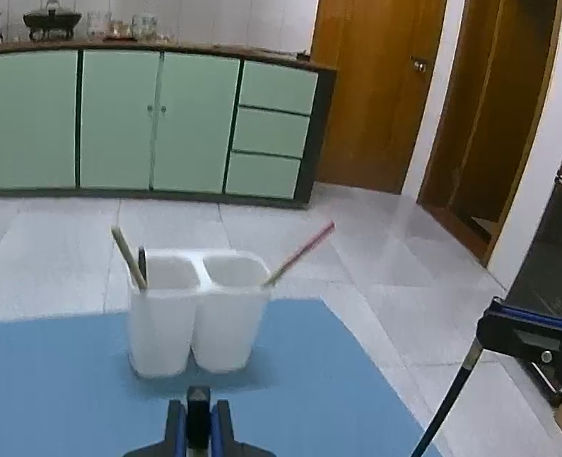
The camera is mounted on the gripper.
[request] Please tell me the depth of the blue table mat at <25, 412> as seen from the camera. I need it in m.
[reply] 0.35 m.
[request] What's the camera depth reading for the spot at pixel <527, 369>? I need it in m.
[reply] 1.52 m.
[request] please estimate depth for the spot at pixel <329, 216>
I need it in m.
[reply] 2.41 m.
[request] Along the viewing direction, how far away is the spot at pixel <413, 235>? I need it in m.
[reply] 2.46 m.
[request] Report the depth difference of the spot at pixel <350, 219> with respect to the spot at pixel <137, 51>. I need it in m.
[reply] 0.66 m.
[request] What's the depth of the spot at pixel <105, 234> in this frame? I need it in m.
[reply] 1.74 m.
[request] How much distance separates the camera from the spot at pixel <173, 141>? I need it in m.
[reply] 2.03 m.
